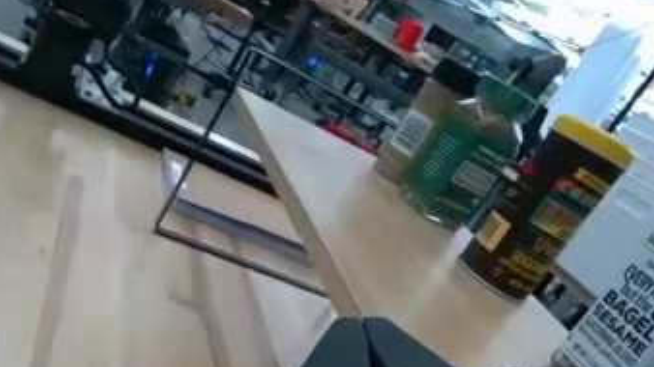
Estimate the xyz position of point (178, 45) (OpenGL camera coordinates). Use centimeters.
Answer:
(-68.3, 63.0, -292.2)

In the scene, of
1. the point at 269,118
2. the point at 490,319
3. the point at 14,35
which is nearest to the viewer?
the point at 490,319

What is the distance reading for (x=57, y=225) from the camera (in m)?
0.472

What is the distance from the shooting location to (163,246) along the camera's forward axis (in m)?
0.540

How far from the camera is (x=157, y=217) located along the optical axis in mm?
586

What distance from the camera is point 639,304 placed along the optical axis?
281 mm

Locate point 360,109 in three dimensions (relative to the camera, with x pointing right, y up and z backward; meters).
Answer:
(0.267, 0.594, -5.200)

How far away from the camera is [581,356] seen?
0.292 metres

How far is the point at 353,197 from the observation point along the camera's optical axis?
0.394 m

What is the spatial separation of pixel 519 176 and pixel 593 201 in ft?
0.146

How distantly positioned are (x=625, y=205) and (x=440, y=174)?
908 millimetres

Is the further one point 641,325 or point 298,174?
point 298,174

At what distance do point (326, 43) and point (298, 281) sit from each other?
15.386 ft

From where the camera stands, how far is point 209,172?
77.3cm

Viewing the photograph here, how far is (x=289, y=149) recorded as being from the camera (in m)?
0.415

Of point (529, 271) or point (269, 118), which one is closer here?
point (529, 271)

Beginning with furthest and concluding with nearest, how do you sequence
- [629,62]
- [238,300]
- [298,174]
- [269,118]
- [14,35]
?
[629,62] > [14,35] > [238,300] > [269,118] > [298,174]

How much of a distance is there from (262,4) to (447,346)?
5016mm

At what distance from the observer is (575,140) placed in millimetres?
370

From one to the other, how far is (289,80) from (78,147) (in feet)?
15.140

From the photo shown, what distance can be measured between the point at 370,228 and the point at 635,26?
17.055ft

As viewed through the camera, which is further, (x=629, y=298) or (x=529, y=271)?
(x=529, y=271)

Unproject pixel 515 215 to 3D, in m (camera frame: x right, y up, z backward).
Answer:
(0.113, -0.020, -0.382)
